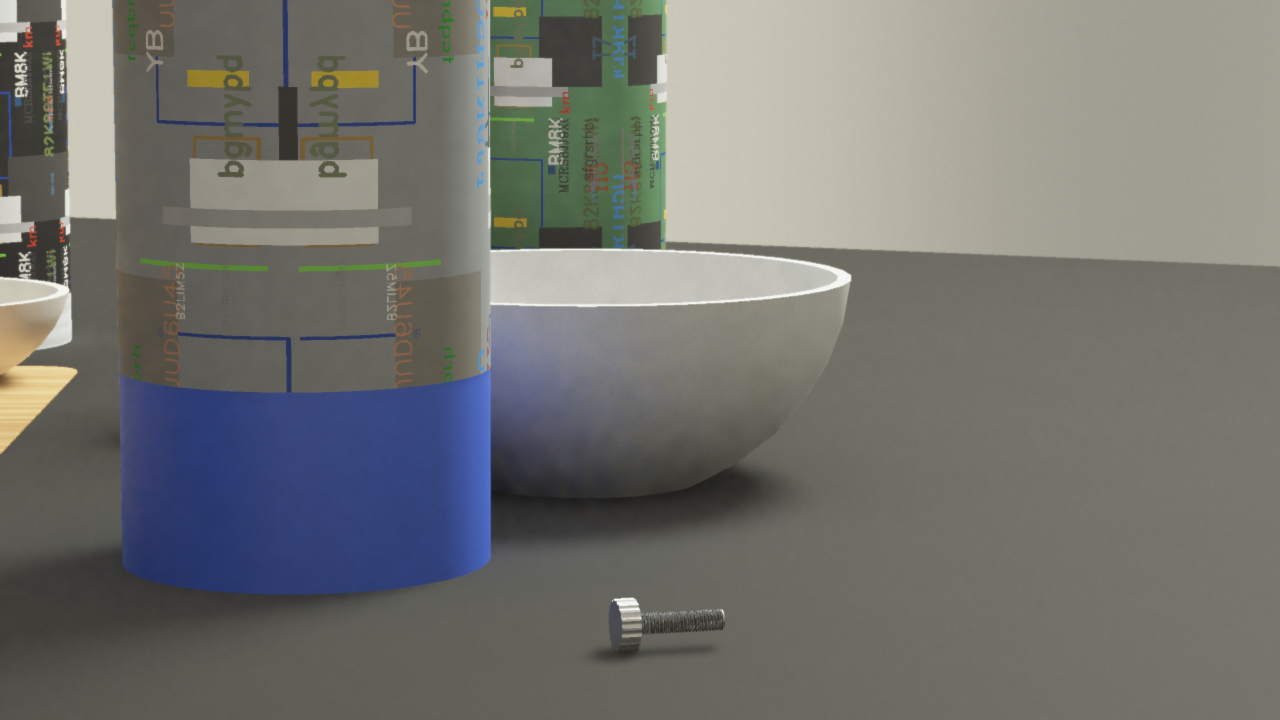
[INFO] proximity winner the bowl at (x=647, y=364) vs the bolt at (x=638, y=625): bolt
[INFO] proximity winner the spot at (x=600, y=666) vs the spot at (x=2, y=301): spot at (x=600, y=666)
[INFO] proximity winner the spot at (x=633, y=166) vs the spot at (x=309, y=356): spot at (x=309, y=356)
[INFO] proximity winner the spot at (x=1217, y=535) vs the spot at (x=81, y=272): spot at (x=1217, y=535)
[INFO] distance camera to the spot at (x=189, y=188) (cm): 65.9
